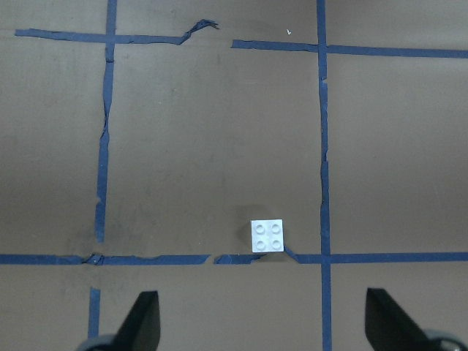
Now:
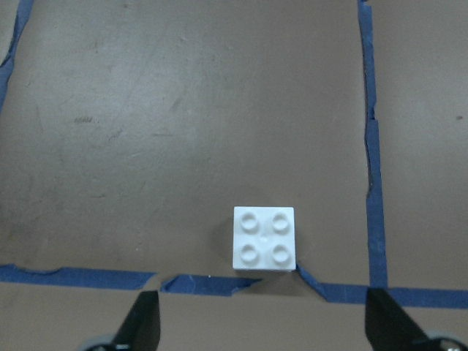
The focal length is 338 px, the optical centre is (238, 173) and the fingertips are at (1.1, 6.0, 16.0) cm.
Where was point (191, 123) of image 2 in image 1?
[221, 168]
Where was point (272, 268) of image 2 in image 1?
[272, 250]
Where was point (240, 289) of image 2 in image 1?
[255, 260]
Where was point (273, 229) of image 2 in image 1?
[272, 231]
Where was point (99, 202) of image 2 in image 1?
[174, 218]
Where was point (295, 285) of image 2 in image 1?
[282, 256]
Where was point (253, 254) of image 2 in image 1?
[262, 245]
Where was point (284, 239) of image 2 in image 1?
[278, 236]
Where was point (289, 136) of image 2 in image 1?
[277, 173]
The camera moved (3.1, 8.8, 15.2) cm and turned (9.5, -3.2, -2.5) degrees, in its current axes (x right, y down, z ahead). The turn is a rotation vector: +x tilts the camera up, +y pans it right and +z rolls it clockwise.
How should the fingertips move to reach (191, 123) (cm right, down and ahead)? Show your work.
Same point in image 1: (221, 168)
Lens distortion: small
With the camera's turn undone = (221, 168) rotated by (-9.5, 3.2, 2.5) degrees = (239, 224)
Parallax in y = 224 - 123 = 101 px
Pixels from centre = 224 - 173 = 51 px
Depth = (focal length × move down - pixels from centre × move ahead) / parallax = (338 × 8.8 - 51 × 15.2) / 101 = (2974.4 - 775.2) / 101 = 2199.2 / 101 = 21.8 cm
Right of the camera = (x - centre x) × depth / focal length = (191 - 238) × 21.8 / 338 = -3.0 cm
Down from the camera = (y - centre y) × depth / focal length = (123 - 173) × 21.8 / 338 = -3.2 cm
Offset = (right, down, depth) - fingertips = (-3.0, -3.2, 21.8) - (1.1, 6.0, 16.0) = (-4.1, -9.2, 5.8) cm
If I closed now, would that point be between the fingertips? no
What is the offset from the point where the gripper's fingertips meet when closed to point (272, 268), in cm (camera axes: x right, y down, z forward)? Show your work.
Same point in image 1: (272, 250)
Lens distortion: small
With the camera's turn undone = (272, 250) rotated by (-9.5, 3.2, 2.5) degrees = (289, 315)
Parallax in y = 315 - 268 = 47 px
Pixels from centre = 315 - 173 = 142 px
Depth = (focal length × move down - pixels from centre × move ahead) / parallax = (338 × 8.8 - 142 × 15.2) / 47 = (2974.4 - 2158.4) / 47 = 816 / 47 = 17.4 cm
Right of the camera = (x - centre x) × depth / focal length = (272 - 238) × 17.4 / 338 = 1.8 cm
Down from the camera = (y - centre y) × depth / focal length = (268 - 173) × 17.4 / 338 = 4.9 cm
Offset = (right, down, depth) - fingertips = (1.8, 4.9, 17.4) - (1.1, 6.0, 16.0) = (0.7, -1.1, 1.4) cm
If I closed now, would that point be between the fingertips? maybe
